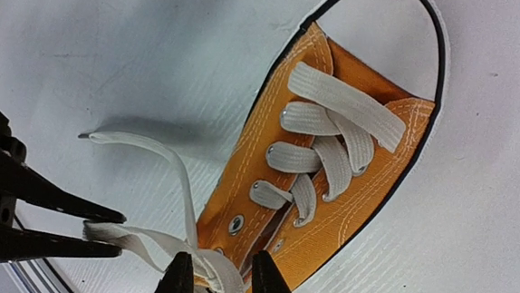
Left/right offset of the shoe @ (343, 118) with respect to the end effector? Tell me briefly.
Roughly 4.4 cm to the right for the shoe @ (343, 118).
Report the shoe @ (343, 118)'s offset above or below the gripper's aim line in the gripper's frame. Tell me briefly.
A correction of 3.2 cm up.
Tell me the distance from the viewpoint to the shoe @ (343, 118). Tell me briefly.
11.4 cm from the camera.
